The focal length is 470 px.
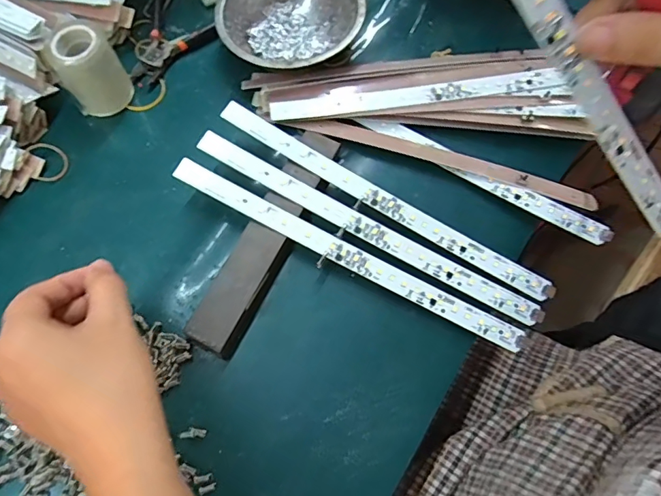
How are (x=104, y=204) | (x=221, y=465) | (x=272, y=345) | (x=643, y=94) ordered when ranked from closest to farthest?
(x=643, y=94) → (x=221, y=465) → (x=272, y=345) → (x=104, y=204)

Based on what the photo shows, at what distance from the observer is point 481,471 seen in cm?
37.2

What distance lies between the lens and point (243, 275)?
33.9 centimetres

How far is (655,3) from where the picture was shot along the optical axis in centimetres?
22.3

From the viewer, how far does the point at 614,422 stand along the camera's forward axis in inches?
13.86

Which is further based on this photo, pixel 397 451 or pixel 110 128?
pixel 110 128

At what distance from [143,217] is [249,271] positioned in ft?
0.362

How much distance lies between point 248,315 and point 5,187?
23.5 cm

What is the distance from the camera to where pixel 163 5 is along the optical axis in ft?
1.483

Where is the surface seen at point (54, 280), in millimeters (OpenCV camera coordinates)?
(-167, 20, 268)

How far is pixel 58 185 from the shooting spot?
37.6 centimetres

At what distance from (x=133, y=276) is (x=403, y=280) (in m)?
0.207

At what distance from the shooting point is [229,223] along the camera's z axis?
1.217 ft

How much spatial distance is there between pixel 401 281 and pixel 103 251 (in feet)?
0.773

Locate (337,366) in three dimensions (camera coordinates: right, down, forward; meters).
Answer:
(0.004, 0.086, 0.340)

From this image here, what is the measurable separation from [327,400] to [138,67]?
1.119 feet

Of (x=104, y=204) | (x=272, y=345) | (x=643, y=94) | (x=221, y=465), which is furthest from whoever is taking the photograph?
(x=104, y=204)

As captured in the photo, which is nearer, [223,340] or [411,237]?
[223,340]

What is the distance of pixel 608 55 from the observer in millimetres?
227

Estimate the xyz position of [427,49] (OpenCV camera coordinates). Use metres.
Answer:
(0.089, -0.184, 0.442)

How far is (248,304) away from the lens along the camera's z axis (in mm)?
331

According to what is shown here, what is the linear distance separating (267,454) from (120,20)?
0.391 meters
